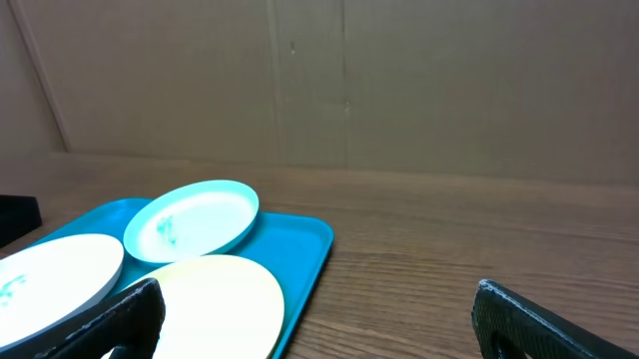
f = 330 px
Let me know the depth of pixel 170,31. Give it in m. About 0.676 m
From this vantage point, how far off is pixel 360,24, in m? About 0.549 m
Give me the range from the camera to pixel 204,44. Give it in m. About 0.661 m
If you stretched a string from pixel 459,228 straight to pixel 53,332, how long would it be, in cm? About 44.7 cm
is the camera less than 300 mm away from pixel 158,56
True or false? False
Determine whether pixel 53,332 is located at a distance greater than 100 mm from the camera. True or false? False
